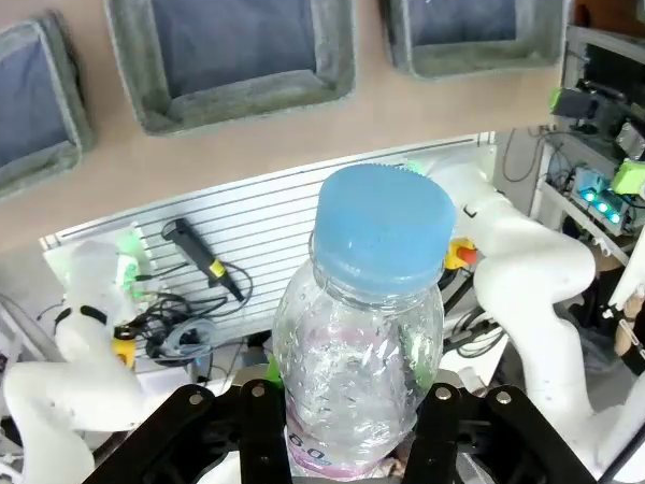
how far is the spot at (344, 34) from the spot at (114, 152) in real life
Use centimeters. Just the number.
36.7
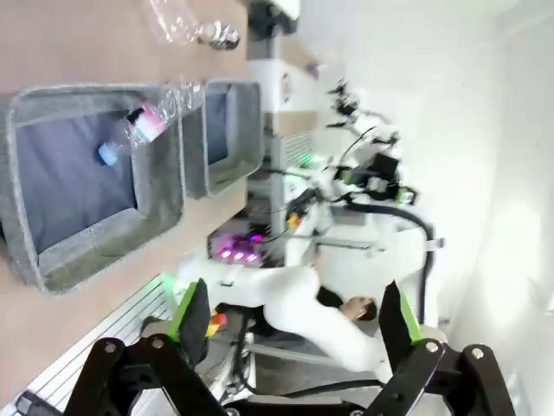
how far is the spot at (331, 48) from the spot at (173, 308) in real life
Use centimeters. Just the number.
305.8
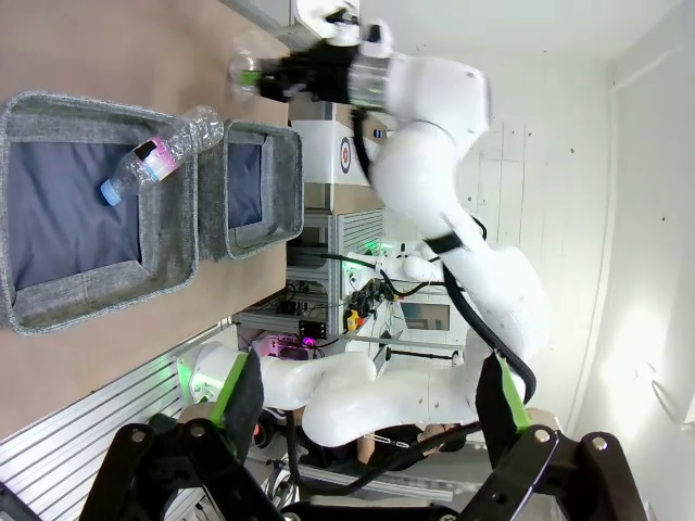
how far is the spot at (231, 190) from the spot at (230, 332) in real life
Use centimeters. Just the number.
42.4
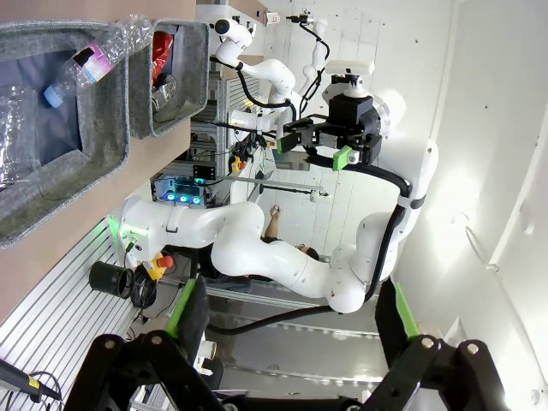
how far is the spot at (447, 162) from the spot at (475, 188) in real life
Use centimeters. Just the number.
60.3
